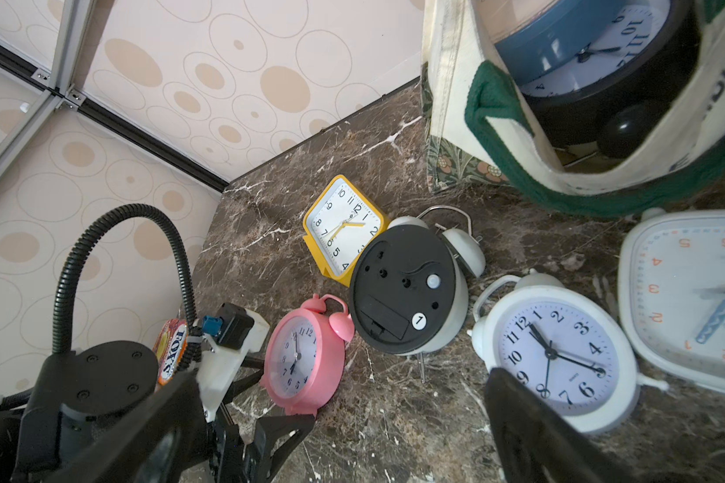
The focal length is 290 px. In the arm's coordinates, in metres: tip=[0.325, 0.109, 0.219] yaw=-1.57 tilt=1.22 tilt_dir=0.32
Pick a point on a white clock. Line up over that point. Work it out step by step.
White clock: pixel (548, 336)
Spot straight below the gripper: (521, 425)
Error right in the image ≈ 0.041 m
Error up in the image ≈ 0.047 m
Image right, in the arm's axes = (cos(yaw), sin(yaw)) = (cos(-1.57), sin(-1.57)) = (0.001, -1.000)
Image up, in the arm's axes = (-sin(yaw), cos(yaw)) = (1.000, 0.001)
Move = error right × image right + error up × image up = 0.041 × (0.001, -1.000) + 0.047 × (1.000, 0.001) = (0.047, -0.041) m
Target = tip + move = (0.325, 0.109) + (0.047, -0.041) = (0.372, 0.068) m
Distance to move = √(0.047² + (-0.041)²) = 0.062 m
Lined up before the move (within 0.02 m)? 0.062 ≥ 0.02, so no
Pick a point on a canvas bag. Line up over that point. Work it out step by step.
Canvas bag: pixel (486, 140)
Spot straight below the gripper: (521, 425)
Error right in the image ≈ 0.059 m, after correcting for the viewing angle (in raw pixels, the point is left of the landing spot)
Error up in the image ≈ 0.123 m
Image right, in the arm's axes = (cos(yaw), sin(yaw)) = (cos(-1.57), sin(-1.57)) = (0.001, -1.000)
Image up, in the arm's axes = (-sin(yaw), cos(yaw)) = (1.000, 0.001)
Move = error right × image right + error up × image up = 0.059 × (0.001, -1.000) + 0.123 × (1.000, 0.001) = (0.123, -0.059) m
Target = tip + move = (0.325, 0.109) + (0.123, -0.059) = (0.448, 0.050) m
Distance to move = √(0.123² + (-0.059)²) = 0.136 m
Lined up before the move (within 0.02 m)? 0.136 ≥ 0.02, so no
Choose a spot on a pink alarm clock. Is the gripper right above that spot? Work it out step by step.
Pink alarm clock: pixel (305, 350)
Spot straight below the gripper: (521, 425)
Error right in the image ≈ -0.215 m
Error up in the image ≈ 0.078 m
Image right, in the arm's axes = (cos(yaw), sin(yaw)) = (cos(-1.57), sin(-1.57)) = (0.001, -1.000)
Image up, in the arm's axes = (-sin(yaw), cos(yaw)) = (1.000, 0.001)
Move = error right × image right + error up × image up = -0.215 × (0.001, -1.000) + 0.078 × (1.000, 0.001) = (0.078, 0.215) m
Target = tip + move = (0.325, 0.109) + (0.078, 0.215) = (0.403, 0.324) m
Distance to move = √(0.078² + 0.215²) = 0.229 m
Lined up (within 0.02 m)? 0.229 ≥ 0.02, so no
